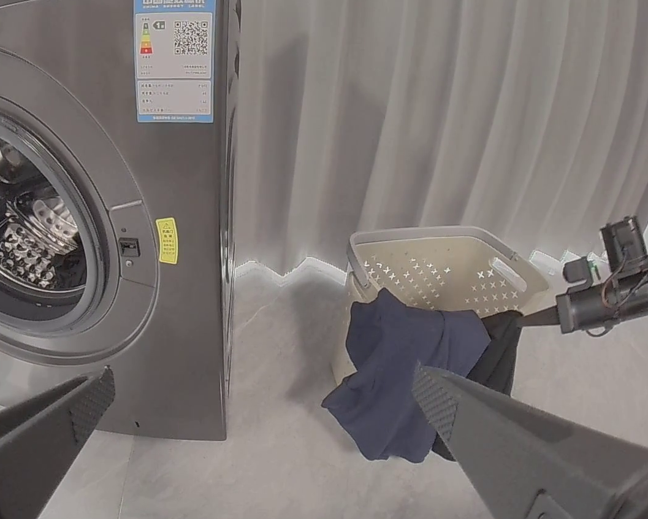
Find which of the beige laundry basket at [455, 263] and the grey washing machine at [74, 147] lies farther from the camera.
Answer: In terms of distance to the camera, between the beige laundry basket at [455, 263] and the grey washing machine at [74, 147] the larger belongs to the beige laundry basket.
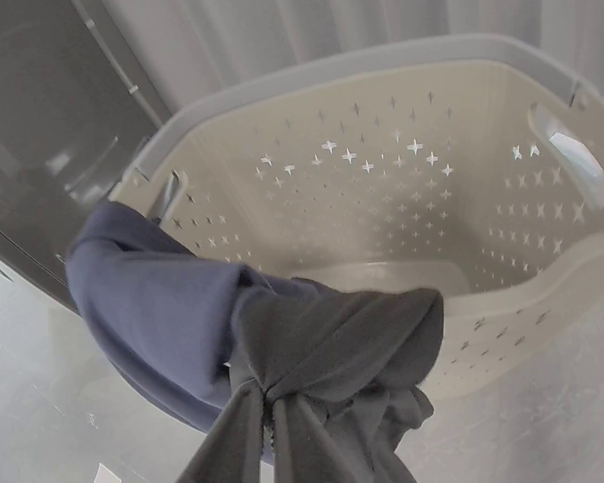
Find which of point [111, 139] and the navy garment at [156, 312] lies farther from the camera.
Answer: In terms of distance to the camera, between point [111, 139] and the navy garment at [156, 312] the larger belongs to point [111, 139].
